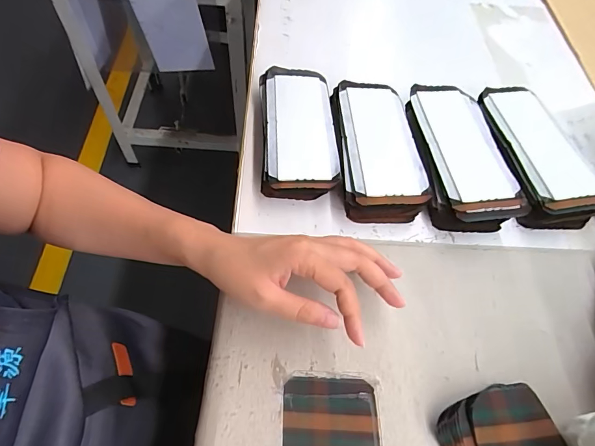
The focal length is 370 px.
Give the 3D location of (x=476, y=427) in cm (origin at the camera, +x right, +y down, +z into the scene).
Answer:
(12.9, 14.8, 27.3)

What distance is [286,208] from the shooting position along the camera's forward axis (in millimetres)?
373

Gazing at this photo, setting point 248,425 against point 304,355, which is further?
point 304,355

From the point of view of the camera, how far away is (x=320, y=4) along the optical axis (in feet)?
1.860

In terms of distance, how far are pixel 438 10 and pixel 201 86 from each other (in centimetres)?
70.3

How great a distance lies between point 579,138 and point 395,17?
13.06 inches

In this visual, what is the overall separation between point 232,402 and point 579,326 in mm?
305

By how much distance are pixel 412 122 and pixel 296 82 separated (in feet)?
0.467

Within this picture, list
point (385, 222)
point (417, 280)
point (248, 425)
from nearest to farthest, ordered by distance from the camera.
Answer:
point (248, 425), point (417, 280), point (385, 222)

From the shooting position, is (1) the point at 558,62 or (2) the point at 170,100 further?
(2) the point at 170,100

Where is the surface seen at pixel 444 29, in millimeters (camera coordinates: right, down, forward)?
(233, -309, 599)

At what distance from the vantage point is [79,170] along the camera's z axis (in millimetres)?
352

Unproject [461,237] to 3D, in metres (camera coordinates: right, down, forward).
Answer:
(0.163, 0.015, 0.376)

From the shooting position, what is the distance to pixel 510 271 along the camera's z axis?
36.0 cm

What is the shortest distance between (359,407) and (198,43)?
802 mm

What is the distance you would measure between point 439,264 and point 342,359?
0.431 ft

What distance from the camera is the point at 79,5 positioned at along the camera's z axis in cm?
73.8

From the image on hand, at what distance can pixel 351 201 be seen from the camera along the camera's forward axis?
35.7 centimetres

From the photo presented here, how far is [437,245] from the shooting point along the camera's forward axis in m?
0.367

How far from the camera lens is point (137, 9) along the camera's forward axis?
2.475 feet

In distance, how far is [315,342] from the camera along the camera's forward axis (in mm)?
308

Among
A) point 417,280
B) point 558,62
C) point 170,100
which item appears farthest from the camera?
point 170,100
